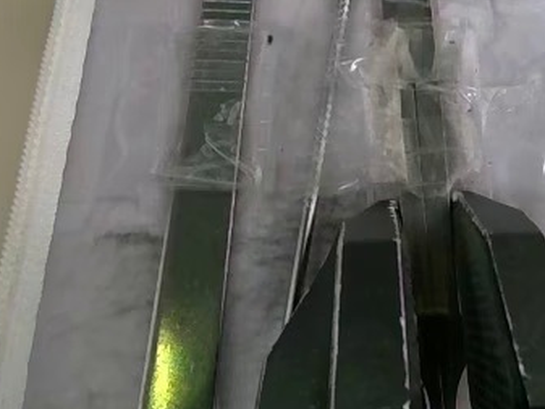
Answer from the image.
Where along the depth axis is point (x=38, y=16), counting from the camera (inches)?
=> 4.9 in
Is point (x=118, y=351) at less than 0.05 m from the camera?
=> no
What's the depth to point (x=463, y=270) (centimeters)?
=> 9.0 cm
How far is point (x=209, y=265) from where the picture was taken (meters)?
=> 0.103 m
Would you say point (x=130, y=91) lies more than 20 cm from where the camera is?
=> no
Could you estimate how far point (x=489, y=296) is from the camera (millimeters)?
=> 73 mm
